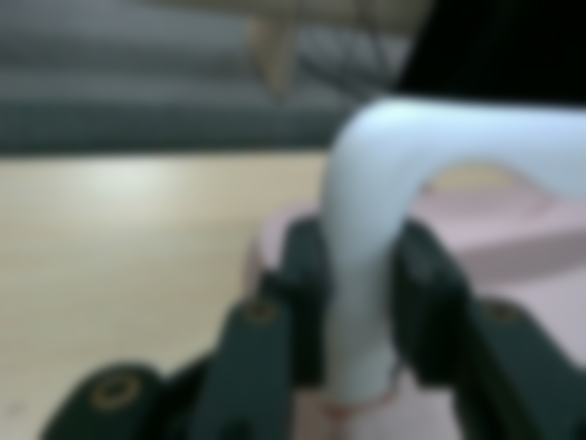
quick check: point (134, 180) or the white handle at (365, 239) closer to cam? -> The white handle at (365, 239).
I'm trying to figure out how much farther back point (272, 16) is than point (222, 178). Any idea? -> 41.3 inches.
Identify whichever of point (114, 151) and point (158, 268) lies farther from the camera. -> Point (114, 151).
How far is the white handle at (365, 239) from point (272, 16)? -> 59.9 inches.
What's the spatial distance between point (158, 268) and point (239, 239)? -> 2.6 inches.
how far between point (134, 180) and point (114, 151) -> 40.3 inches.
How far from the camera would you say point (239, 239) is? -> 13.0 inches.
